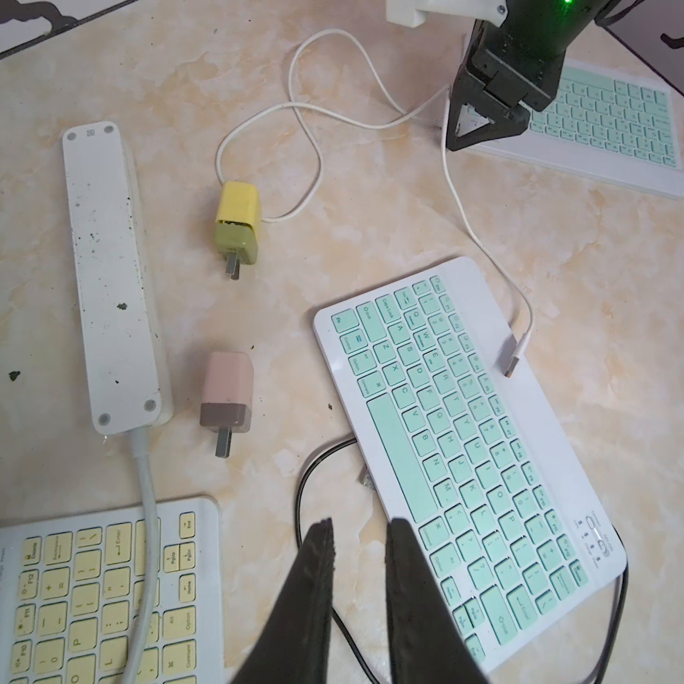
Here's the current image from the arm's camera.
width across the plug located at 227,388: 1in.
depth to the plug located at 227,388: 9in.
